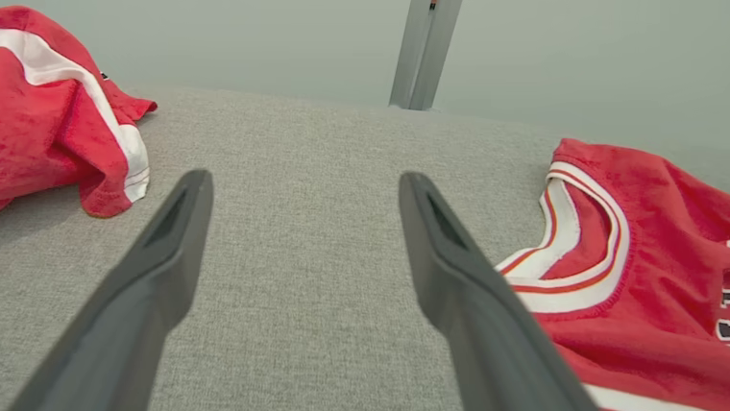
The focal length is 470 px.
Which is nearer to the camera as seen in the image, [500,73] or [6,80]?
[6,80]

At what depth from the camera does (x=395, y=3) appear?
0.718 m

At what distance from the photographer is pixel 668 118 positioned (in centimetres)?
89.9

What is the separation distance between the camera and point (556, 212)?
34.4cm

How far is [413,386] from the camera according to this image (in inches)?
8.98

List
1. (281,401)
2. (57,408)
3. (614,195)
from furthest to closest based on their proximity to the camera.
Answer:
(614,195) → (281,401) → (57,408)

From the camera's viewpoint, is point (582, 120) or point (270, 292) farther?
point (582, 120)

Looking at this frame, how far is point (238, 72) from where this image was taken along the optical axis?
0.748 m

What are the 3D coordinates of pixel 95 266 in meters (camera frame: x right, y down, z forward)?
(-0.147, 0.034, 0.240)

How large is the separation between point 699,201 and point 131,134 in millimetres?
372

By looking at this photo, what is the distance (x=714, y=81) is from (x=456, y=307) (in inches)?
39.43

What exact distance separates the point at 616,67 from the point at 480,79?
0.224 meters

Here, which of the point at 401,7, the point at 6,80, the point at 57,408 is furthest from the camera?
the point at 401,7

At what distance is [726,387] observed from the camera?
0.237m

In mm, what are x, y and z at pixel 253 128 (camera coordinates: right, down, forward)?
(-96, -67, 391)

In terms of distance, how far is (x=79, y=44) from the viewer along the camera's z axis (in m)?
0.300

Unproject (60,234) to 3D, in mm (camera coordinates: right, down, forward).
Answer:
(-178, 18, 253)

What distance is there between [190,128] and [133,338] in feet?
1.114

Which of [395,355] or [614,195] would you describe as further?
[614,195]

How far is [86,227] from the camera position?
0.261 metres

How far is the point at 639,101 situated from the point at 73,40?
891 mm

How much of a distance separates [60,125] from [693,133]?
103.0 centimetres

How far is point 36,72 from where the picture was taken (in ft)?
0.870
